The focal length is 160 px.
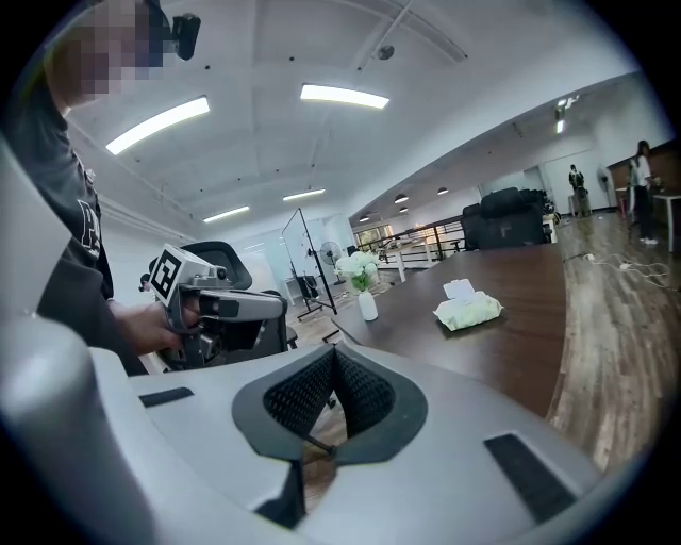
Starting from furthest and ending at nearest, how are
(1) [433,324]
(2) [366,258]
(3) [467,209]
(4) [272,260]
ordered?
(4) [272,260], (3) [467,209], (2) [366,258], (1) [433,324]

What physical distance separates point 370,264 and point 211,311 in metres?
0.491

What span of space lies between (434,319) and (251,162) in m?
4.514

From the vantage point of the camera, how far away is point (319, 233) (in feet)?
17.318

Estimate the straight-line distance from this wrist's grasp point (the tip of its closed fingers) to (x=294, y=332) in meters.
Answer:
0.915

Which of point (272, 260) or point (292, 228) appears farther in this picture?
point (272, 260)

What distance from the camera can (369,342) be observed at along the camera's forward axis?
0.499 meters

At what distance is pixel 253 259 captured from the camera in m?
4.489

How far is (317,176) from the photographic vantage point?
4801 millimetres

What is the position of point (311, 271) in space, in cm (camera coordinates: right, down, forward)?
(-38.7, 9.0, 226.0)

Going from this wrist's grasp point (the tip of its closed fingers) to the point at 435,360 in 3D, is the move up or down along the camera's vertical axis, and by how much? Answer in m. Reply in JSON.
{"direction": "down", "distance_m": 0.176}

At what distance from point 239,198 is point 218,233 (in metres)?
1.255

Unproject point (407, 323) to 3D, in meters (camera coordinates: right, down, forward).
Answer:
(0.245, 0.205, 0.530)

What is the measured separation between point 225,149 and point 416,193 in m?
5.929

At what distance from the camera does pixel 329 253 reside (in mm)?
5266

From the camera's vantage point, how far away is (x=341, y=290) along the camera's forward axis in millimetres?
4411

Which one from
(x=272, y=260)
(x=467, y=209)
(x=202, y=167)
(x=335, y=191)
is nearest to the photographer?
(x=467, y=209)

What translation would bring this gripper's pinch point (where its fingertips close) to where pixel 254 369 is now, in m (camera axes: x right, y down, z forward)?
(-0.034, -0.002, -0.041)

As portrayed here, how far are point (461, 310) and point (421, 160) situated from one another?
3.427 metres

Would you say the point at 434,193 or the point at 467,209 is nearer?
the point at 467,209

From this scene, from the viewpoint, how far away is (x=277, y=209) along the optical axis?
4785 millimetres

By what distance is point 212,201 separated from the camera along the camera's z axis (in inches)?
148.92

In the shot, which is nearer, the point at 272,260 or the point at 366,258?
the point at 366,258

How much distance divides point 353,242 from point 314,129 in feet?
11.696

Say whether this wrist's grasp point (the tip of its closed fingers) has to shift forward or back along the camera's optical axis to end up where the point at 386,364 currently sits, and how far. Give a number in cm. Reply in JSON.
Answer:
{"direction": "back", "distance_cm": 3.2}

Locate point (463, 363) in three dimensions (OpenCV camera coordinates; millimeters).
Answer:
(280, 220, 273)

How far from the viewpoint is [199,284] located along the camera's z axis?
0.549 feet
